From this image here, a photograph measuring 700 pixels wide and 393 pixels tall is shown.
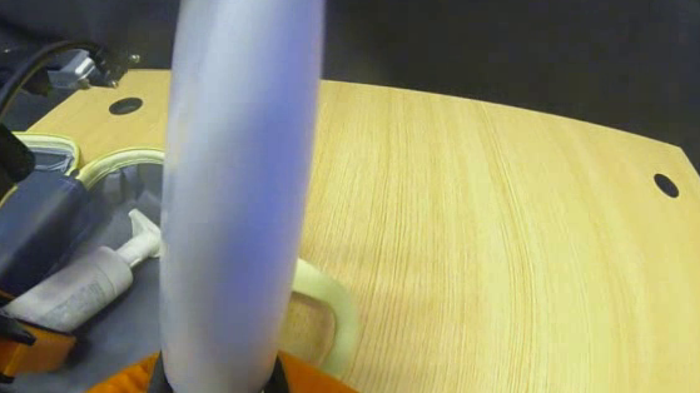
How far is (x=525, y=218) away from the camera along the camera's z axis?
0.413m

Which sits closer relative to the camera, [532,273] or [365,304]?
[365,304]

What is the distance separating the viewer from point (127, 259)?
0.293 meters

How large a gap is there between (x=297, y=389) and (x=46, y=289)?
23.4cm

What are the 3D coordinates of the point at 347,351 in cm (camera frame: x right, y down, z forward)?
(0.5, 12.7, 27.7)

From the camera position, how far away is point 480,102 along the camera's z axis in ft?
1.907

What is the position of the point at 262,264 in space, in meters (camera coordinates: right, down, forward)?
(-0.020, 0.018, 0.089)

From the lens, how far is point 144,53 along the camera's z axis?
21.92 inches

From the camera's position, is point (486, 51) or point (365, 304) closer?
point (365, 304)

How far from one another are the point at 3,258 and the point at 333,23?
0.496 metres

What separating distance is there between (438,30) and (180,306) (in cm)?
51.2

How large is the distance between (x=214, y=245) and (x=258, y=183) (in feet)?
0.062

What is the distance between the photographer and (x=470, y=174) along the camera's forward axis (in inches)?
17.97

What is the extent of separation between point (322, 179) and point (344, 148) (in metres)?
0.067

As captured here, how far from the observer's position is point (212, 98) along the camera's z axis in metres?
0.075

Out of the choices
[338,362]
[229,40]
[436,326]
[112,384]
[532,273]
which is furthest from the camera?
[532,273]

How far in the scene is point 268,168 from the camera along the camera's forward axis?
8.2cm

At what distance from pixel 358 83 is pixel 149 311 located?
46.3cm

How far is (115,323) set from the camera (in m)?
0.271

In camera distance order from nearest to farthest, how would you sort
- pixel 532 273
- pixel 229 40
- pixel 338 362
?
pixel 229 40 → pixel 338 362 → pixel 532 273

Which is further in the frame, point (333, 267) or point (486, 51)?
point (486, 51)

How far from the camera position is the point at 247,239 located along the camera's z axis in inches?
3.35

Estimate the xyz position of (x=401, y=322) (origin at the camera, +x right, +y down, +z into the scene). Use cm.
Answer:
(4.7, 11.3, 31.1)
